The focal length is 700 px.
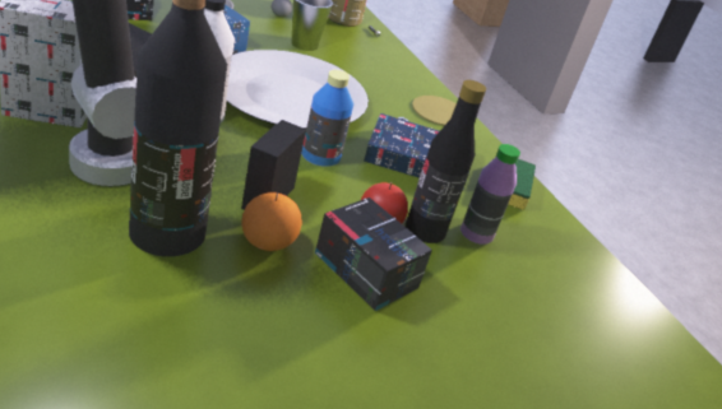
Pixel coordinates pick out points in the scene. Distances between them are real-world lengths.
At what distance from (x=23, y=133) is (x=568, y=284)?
2.488ft

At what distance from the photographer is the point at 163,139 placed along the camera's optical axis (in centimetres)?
73.9

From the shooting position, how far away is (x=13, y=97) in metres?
0.967

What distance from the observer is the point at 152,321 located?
0.756m

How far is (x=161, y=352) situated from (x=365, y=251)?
0.790 ft

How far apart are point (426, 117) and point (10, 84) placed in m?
0.641

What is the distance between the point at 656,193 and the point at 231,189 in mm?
2156

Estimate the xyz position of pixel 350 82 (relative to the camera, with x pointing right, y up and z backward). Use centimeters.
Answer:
(-1.9, 22.0, -125.1)

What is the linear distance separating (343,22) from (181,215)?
804mm

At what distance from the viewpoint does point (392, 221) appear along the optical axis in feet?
2.855

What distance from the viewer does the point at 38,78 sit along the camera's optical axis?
3.120ft

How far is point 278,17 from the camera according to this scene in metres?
1.453

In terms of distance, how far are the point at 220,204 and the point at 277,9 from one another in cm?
63.7

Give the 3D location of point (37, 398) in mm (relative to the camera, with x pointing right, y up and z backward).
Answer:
(-287, -172, -662)

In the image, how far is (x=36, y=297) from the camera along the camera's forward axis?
0.751 m

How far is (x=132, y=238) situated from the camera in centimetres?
84.0

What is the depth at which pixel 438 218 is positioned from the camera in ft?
3.056

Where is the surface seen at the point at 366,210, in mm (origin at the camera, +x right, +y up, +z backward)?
(8, -8, -876)
